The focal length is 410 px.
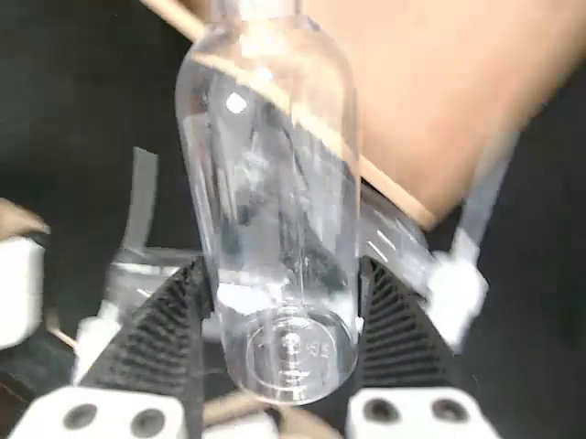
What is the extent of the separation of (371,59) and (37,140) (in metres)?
0.190

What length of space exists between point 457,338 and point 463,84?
0.477ft

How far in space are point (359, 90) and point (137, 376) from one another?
0.184m

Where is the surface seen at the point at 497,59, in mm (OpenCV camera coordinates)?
(110, -81, 218)

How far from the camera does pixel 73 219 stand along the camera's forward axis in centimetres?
24.4

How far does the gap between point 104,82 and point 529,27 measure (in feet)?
0.743

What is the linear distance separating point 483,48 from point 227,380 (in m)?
0.242

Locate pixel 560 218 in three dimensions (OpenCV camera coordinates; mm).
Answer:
(153, 2, 233)

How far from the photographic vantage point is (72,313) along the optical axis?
256 millimetres

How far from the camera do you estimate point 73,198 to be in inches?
9.51

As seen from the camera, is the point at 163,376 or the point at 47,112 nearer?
the point at 163,376

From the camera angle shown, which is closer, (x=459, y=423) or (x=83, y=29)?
(x=459, y=423)

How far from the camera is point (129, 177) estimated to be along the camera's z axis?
238mm

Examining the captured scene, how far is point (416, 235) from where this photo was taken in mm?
213

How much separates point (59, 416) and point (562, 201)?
25.3 centimetres

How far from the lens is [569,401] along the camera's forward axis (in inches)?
9.97

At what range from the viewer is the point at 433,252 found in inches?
9.41

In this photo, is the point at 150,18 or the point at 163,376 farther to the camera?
the point at 150,18

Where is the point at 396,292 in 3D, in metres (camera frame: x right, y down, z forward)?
(0.030, 0.021, 0.113)

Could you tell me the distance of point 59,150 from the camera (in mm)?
236

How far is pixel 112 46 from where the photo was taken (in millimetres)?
224
